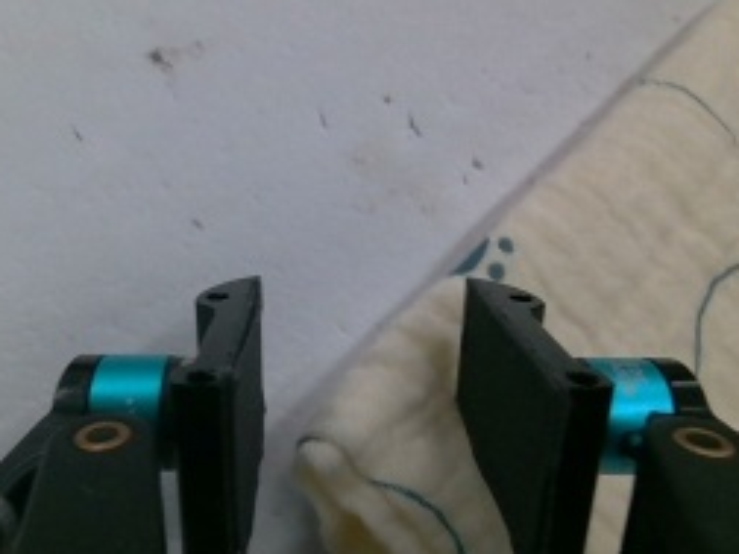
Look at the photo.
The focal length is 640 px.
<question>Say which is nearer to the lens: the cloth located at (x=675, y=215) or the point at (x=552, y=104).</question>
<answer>The cloth located at (x=675, y=215)</answer>
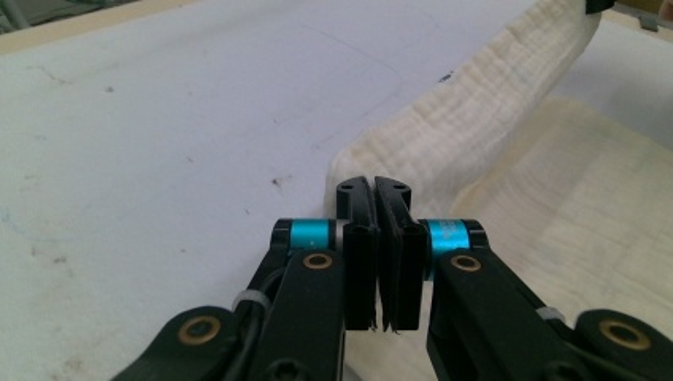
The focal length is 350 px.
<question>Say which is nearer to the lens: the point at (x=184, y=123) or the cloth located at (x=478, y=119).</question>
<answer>The cloth located at (x=478, y=119)</answer>
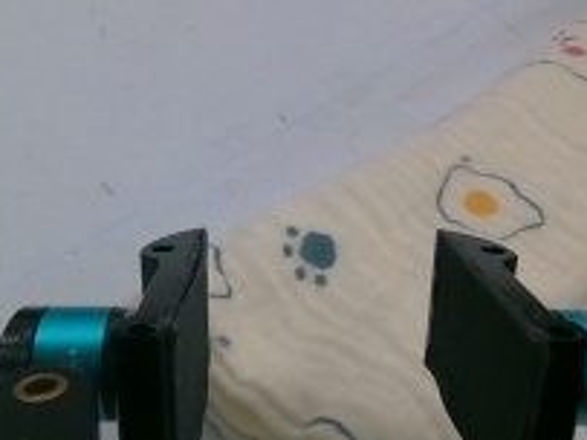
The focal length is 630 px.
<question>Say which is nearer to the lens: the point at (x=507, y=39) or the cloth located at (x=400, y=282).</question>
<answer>The cloth located at (x=400, y=282)</answer>
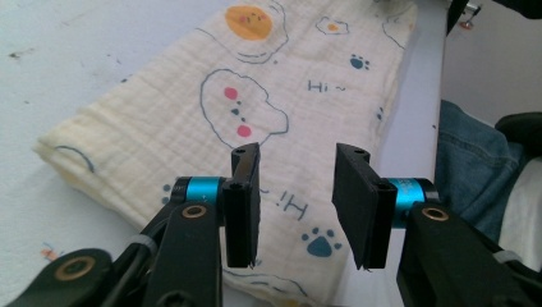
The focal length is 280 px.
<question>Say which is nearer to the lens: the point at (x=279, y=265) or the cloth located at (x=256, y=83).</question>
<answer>The point at (x=279, y=265)</answer>
